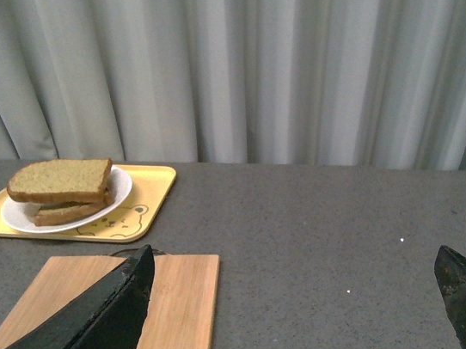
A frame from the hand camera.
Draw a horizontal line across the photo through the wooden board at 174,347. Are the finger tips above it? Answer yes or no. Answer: Yes
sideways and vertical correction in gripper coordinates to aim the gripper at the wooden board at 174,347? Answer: 3.8 inches to the left, 10.3 inches down
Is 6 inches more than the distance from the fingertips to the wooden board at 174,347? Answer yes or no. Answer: No
